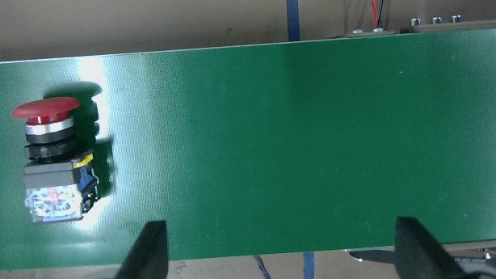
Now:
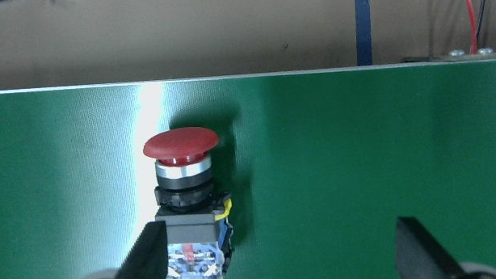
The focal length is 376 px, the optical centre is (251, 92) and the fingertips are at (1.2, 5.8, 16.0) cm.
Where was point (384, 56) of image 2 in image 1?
[309, 37]
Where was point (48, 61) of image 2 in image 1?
[11, 39]
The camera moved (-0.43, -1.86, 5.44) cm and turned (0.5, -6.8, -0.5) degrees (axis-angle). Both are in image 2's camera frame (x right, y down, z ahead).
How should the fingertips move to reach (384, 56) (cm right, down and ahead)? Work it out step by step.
Match in image 1: (309, 37)
Lens distortion: small
Without the rotation = (309, 37) rotated by (-0.5, 6.8, 0.5) degrees = (356, 40)
Parallax in x = 356 - 384 = -28 px
Pixels from centre = 356 - 251 = 105 px
Depth = (focal length × move right - pixels from centre × move ahead) / parallax = (376 × (-0.43) - 105 × 5.44) / (-28) = (-161.68 - 571.2) / (-28) = -732.88 / (-28) = 26.2 cm
Right of the camera = (x - centre x) × depth / focal length = (384 - 251) × 26.2 / 376 = 9.3 cm
Down from the camera = (y - centre y) × depth / focal length = (56 - 92) × 26.2 / 376 = -2.5 cm
Offset = (right, down, depth) - fingertips = (9.3, -2.5, 26.2) - (1.2, 5.8, 16.0) = (8.1, -8.3, 10.2) cm
If I closed now, would that point be between the fingertips? no
